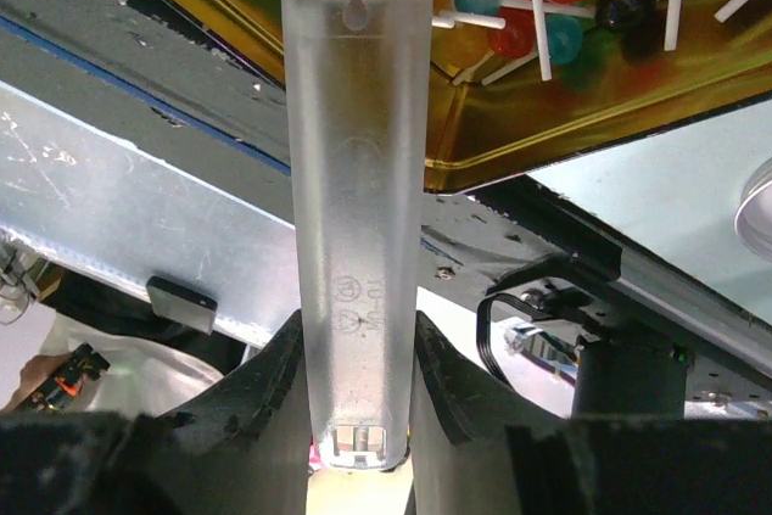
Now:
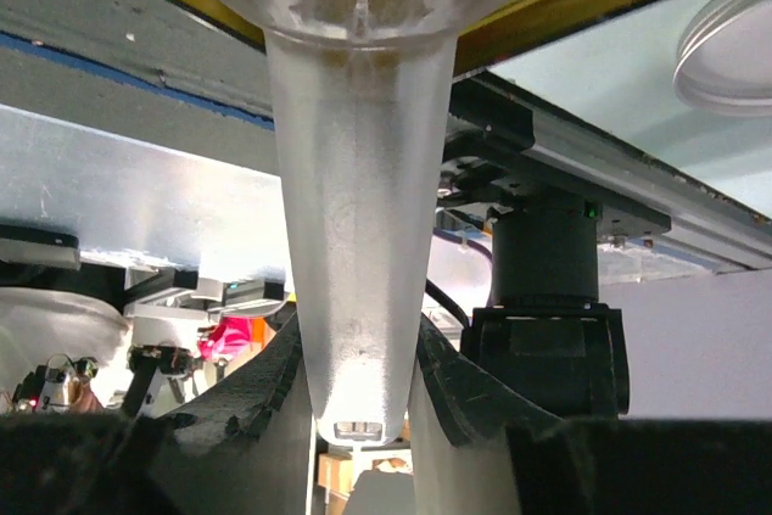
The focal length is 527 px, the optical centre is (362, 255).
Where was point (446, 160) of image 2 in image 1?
[532, 278]
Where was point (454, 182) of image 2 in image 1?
[542, 300]
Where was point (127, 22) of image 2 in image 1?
hidden
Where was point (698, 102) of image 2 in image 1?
[768, 254]
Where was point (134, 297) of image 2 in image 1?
hidden
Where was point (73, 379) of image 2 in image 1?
hidden
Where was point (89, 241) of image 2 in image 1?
[225, 309]
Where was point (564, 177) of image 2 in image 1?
[652, 315]
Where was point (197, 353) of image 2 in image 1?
hidden
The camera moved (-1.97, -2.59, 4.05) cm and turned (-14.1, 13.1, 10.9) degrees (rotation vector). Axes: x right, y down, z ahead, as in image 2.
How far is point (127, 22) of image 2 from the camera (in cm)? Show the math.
Same point in image 1: hidden, so can't triangulate
Depth ≈ 18.3 cm
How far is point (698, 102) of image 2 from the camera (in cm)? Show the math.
Same point in image 1: (768, 254)
Lens distortion: small
With the camera's turn undone = (768, 254) rotated by (14.1, -13.1, -10.9) degrees = (597, 70)
Parallax in x = 597 - 698 = -101 px
Pixels from centre = 597 - 362 = 235 px
Depth = (focal length × move right - pixels from centre × move ahead) / parallax = (527 × (-1.97) - 235 × 4.05) / (-101) = (-1038.19 - 951.75) / (-101) = -1989.94 / (-101) = 19.7 cm
